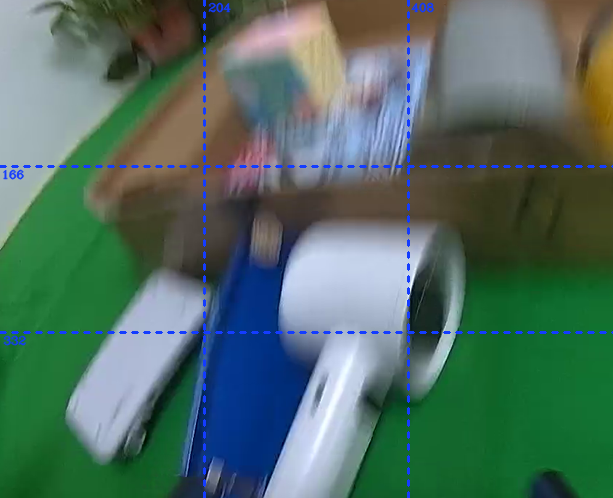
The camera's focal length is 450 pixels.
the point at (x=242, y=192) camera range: 22 centimeters
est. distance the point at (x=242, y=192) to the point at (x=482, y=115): 12 centimeters
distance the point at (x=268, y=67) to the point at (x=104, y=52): 78 centimeters
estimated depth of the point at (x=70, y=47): 78 centimeters
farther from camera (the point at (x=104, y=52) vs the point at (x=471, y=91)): the point at (x=104, y=52)
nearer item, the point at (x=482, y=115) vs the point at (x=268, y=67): the point at (x=482, y=115)
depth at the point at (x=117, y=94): 91 centimeters
